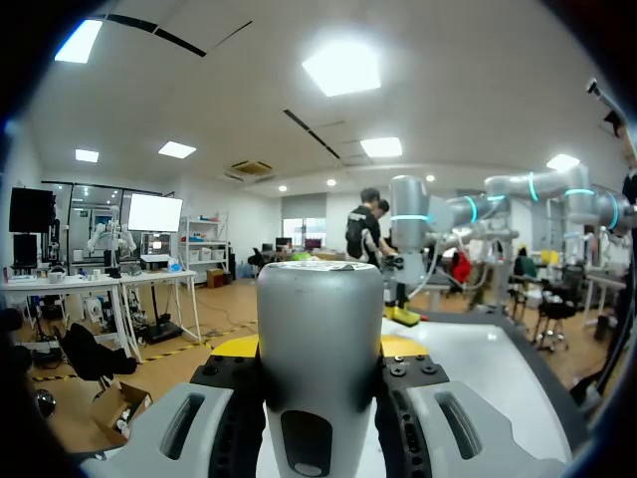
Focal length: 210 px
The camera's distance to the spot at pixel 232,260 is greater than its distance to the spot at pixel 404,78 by 11.2 ft.
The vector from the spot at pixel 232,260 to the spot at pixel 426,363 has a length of 17.6 ft.
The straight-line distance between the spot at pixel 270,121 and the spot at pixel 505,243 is 10.3 ft.
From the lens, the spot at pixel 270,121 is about 8.0 ft away.
